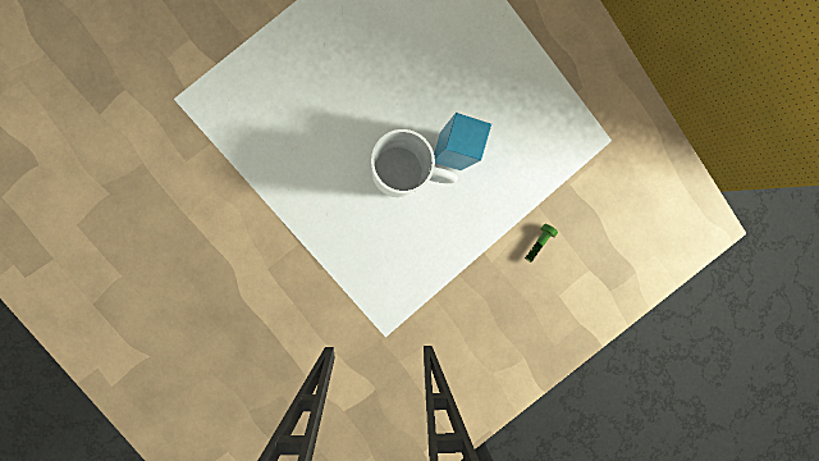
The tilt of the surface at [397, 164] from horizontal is 0°.
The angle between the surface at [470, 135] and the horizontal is 0°.
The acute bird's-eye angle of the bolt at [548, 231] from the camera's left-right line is 54°.
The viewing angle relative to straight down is 6°.
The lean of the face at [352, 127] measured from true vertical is 90°.
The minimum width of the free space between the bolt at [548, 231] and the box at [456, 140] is 139 mm.
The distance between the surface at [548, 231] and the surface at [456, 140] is 197 mm.
